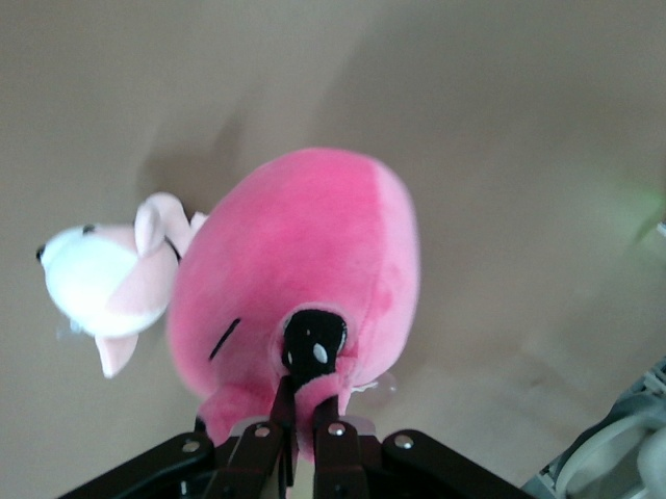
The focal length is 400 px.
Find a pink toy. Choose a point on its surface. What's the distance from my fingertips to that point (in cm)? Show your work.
Where the fingertips would meet: at (308, 397), depth ≈ 16.4 cm
Pink toy: at (297, 280), depth ≈ 16.1 cm
Forward = object depth − fingertip depth = 16.1 − 16.4 = -0.3 cm
Right of the fingertips ≈ -0.4 cm
Down from the fingertips ≈ -4.8 cm
Total distance = √(forward² + right² + down²) = √((-0.3)² + (-0.4)² + (-4.8)²) = 4.8 cm
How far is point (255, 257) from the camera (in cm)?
17.1
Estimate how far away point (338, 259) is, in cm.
16.1
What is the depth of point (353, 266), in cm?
16.0
